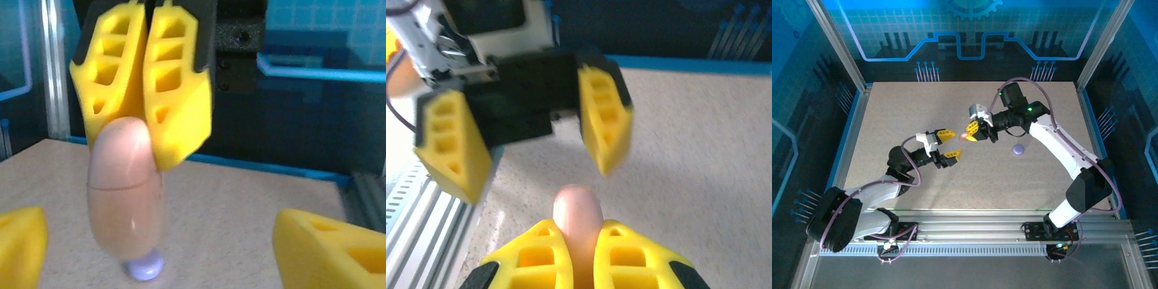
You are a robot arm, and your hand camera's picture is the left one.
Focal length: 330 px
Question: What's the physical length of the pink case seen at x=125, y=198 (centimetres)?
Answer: 4.7 cm.

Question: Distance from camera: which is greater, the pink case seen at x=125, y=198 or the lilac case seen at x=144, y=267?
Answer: The lilac case.

